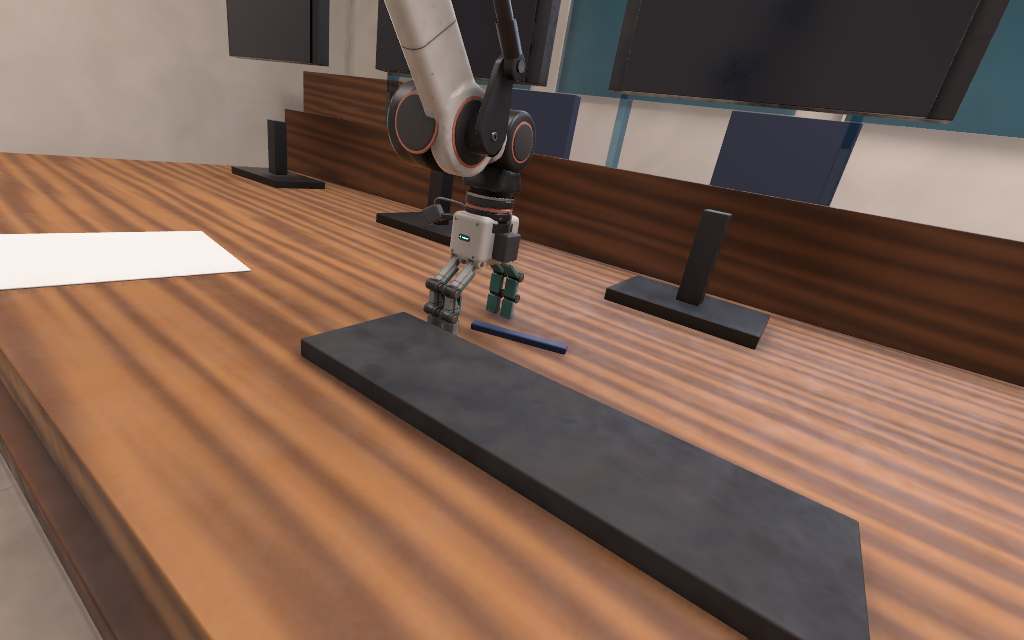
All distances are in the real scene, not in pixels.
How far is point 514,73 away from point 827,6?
22.12 inches

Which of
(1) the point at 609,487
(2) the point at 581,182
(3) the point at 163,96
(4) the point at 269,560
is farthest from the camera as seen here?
(3) the point at 163,96

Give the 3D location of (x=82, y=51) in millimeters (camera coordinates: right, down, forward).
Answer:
(-2364, -1478, 2464)

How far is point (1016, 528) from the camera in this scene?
16.34 inches

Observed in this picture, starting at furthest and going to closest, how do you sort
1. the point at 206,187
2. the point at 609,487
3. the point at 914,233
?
the point at 206,187
the point at 914,233
the point at 609,487

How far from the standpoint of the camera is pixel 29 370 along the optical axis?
1.299 ft

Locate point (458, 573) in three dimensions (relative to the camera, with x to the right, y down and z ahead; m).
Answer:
(-0.033, 0.159, 0.280)

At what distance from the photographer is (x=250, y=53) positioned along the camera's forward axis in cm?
147.9

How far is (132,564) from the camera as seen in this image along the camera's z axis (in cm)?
29.1

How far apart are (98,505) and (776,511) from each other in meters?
0.498

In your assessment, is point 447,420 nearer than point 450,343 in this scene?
Yes

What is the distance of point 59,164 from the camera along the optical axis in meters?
1.247

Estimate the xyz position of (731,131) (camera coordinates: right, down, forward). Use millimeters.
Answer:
(884, -759, 1803)

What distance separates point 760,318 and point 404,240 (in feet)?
2.580

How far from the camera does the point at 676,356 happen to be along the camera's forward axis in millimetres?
671

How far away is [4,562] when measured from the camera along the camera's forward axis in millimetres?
974

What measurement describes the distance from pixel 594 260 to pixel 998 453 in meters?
0.829

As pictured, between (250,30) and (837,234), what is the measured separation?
1777mm

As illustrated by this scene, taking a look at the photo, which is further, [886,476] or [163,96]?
[163,96]

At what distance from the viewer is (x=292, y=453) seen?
0.354 meters

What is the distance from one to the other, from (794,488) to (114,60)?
3.730 meters

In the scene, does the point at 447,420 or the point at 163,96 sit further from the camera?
the point at 163,96

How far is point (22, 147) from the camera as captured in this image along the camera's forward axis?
7.878ft
